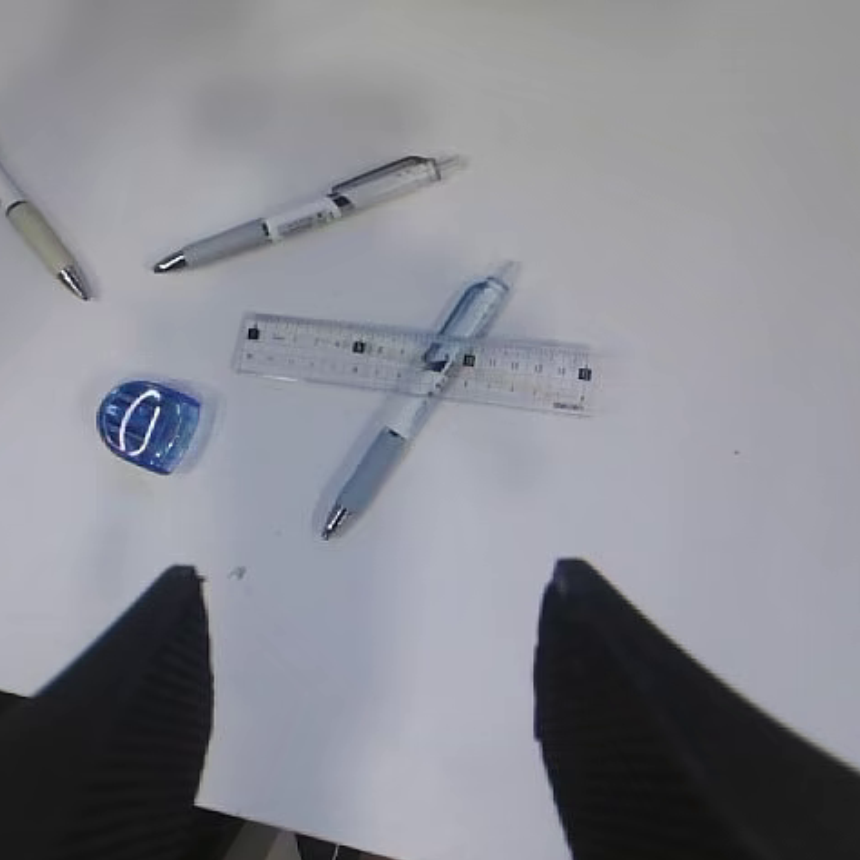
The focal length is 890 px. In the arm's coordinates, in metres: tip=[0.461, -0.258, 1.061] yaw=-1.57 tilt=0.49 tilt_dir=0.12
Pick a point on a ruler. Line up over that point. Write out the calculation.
Ruler: at (514, 372)
Going straight down, the gripper lands at: (394, 494)
Gap right in the image ~ 0.053 m
Gap up in the image ~ 0.054 m
Image right, in the arm's axes = (cos(yaw), sin(yaw)) = (cos(-1.57), sin(-1.57)) = (0.001, -1.000)
Image up, in the arm's axes = (-sin(yaw), cos(yaw)) = (1.000, 0.001)
Move = gap right * image right + gap up * image up = 0.053 * (0.001, -1.000) + 0.054 * (1.000, 0.001) = (0.054, -0.053) m
Target = tip + move = (0.461, -0.258) + (0.054, -0.053) = (0.515, -0.311) m
Length of the move = sqrt(0.054**2 + (-0.053)**2) = 0.076 m
Already lined up (within 0.02 m)? 0.076 >= 0.02, so no
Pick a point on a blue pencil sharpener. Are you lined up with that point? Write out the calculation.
Blue pencil sharpener: at (147, 421)
Going straight down, the gripper lands at: (394, 494)
Gap right in the image ~ -0.106 m
Gap up in the image ~ 0.033 m
Image right, in the arm's axes = (cos(yaw), sin(yaw)) = (cos(-1.57), sin(-1.57)) = (0.001, -1.000)
Image up, in the arm's axes = (-sin(yaw), cos(yaw)) = (1.000, 0.001)
Move = gap right * image right + gap up * image up = -0.106 * (0.001, -1.000) + 0.033 * (1.000, 0.001) = (0.033, 0.106) m
Target = tip + move = (0.461, -0.258) + (0.033, 0.106) = (0.494, -0.152) m
Length of the move = sqrt(0.033**2 + 0.106**2) = 0.111 m
Lined up (within 0.02 m)? 0.111 >= 0.02, so no
